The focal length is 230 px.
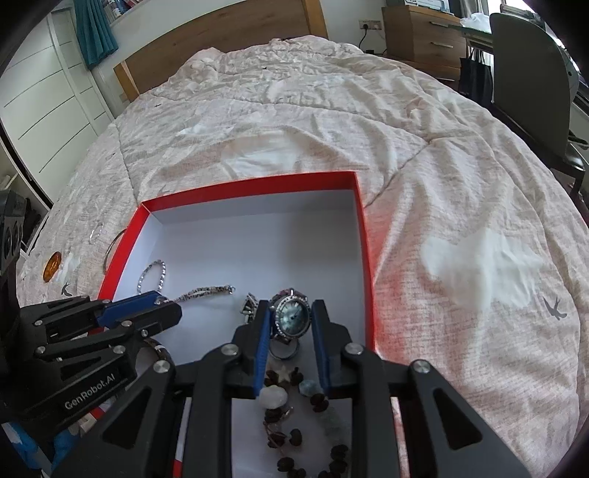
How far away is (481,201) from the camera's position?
0.138m

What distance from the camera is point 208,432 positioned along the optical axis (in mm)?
40

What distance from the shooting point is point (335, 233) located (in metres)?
0.164

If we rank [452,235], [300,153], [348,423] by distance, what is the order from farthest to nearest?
[300,153]
[452,235]
[348,423]

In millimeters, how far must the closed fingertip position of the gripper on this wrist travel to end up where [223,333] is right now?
54

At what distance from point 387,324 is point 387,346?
0.043 feet

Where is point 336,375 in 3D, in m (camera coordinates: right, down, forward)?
(0.016, 0.045, 0.069)

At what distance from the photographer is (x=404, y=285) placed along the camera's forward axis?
0.126 m

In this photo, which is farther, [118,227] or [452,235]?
[118,227]

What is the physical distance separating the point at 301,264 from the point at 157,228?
0.160 metres

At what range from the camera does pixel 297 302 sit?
0.381 ft

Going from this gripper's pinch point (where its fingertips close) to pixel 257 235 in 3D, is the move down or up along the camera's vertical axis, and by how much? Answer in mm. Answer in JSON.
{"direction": "up", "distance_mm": 46}

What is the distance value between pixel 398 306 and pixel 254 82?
67.8 cm

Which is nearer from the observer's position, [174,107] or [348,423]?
[348,423]

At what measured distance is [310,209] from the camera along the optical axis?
0.585 ft

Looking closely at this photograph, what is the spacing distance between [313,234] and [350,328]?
75 mm

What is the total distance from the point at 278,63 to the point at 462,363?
0.957 metres

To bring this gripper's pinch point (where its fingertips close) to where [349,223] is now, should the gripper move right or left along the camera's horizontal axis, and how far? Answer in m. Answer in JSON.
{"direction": "right", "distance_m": 0.042}

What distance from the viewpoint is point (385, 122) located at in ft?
0.781

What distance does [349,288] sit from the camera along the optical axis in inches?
5.52

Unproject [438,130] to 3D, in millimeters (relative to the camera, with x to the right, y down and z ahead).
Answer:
(179, -142, 204)

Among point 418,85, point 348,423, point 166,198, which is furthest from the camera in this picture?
point 418,85

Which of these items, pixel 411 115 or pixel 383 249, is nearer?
pixel 383 249

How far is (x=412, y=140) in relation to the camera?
0.209 meters

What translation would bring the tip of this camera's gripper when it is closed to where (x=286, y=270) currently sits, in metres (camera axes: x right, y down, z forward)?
(-0.005, -0.021, 0.029)

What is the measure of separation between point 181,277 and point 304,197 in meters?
0.121

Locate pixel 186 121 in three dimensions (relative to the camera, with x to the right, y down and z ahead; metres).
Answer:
(-0.240, -0.289, 0.420)
